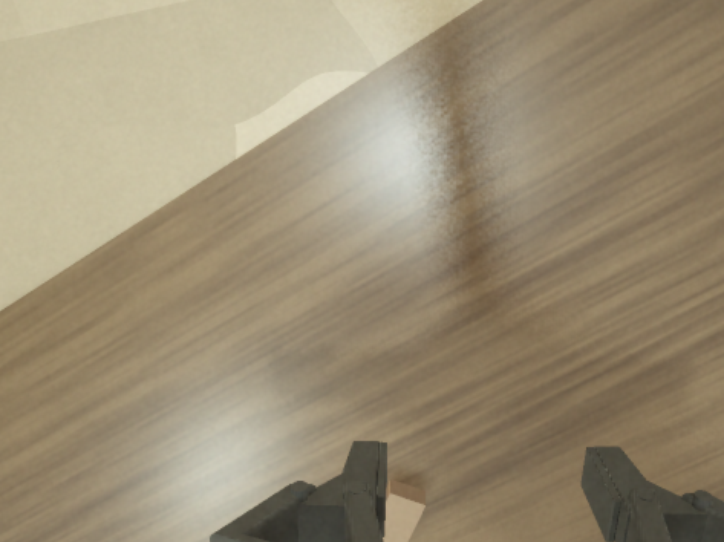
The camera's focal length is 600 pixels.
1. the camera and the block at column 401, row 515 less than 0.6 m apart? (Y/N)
Y
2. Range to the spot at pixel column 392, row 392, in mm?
250 mm
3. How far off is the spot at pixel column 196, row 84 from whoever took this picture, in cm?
22.1 cm
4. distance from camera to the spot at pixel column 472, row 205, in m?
0.225 m
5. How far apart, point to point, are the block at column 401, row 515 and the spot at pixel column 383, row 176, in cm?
14.5 cm
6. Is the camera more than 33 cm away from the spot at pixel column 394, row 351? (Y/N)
N
